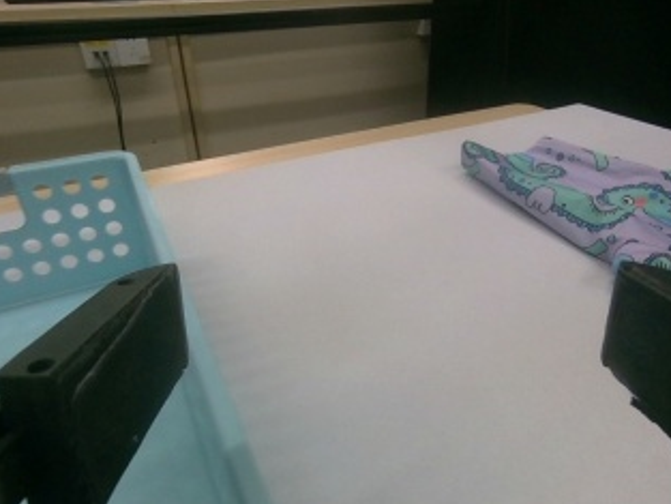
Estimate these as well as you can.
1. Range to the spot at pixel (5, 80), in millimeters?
1197 mm
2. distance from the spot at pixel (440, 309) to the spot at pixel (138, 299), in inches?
8.9 in
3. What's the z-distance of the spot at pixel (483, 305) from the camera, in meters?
0.285 m
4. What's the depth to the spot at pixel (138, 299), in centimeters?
8.3 cm
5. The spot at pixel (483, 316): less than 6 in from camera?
no
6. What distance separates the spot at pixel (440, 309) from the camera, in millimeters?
283 mm
